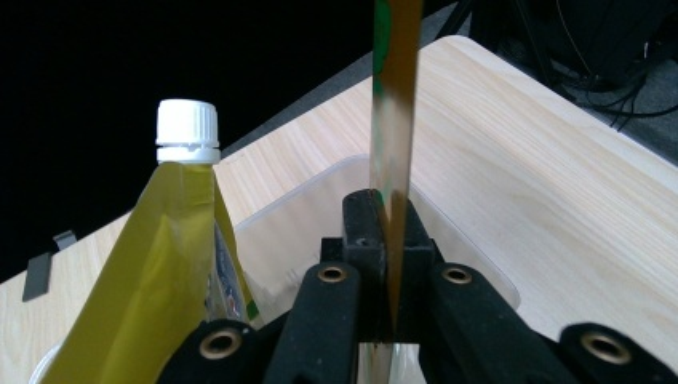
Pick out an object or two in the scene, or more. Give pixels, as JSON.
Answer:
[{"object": "packet", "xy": [392, 103]}]

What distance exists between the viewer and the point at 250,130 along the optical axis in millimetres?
1025

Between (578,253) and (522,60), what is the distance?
1.208 meters

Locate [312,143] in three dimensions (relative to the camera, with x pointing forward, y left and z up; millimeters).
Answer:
(361, 27, 51)

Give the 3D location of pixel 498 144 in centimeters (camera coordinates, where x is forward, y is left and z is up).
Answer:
(32.0, -14.7, 4.4)

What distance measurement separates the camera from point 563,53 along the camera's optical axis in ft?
3.751

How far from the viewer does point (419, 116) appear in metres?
0.356

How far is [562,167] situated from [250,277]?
10.68 inches

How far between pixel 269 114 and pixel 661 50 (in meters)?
1.210

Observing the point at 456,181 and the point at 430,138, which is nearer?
the point at 456,181

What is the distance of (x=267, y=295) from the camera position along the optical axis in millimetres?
271

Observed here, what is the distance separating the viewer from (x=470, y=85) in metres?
0.365

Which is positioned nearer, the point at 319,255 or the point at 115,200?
the point at 319,255

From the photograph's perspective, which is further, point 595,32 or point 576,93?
point 576,93

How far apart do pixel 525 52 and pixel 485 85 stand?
1.049 meters

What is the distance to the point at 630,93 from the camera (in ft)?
3.683

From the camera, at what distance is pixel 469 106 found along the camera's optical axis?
350 millimetres

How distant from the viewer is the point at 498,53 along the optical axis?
4.269 ft
